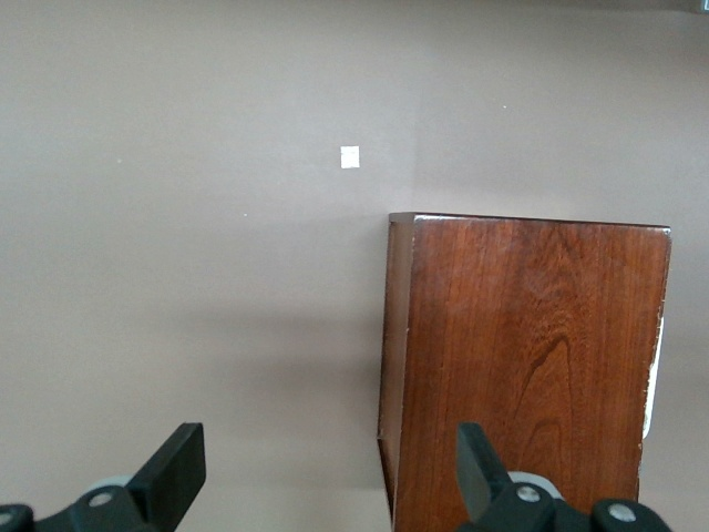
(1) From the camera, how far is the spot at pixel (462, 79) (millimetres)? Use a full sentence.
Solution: The spot at pixel (462, 79) appears at a camera distance of 595 mm.
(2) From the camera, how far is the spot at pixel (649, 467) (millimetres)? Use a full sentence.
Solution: The spot at pixel (649, 467) appears at a camera distance of 682 mm.
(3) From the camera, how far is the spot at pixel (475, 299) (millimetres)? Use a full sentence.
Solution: The spot at pixel (475, 299) appears at a camera distance of 418 mm.
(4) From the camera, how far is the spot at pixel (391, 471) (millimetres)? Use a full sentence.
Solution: The spot at pixel (391, 471) appears at a camera distance of 478 mm.
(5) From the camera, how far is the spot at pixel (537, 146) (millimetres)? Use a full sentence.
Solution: The spot at pixel (537, 146) appears at a camera distance of 611 mm.
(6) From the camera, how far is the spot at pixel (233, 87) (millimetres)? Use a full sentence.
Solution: The spot at pixel (233, 87) appears at a camera distance of 581 mm.
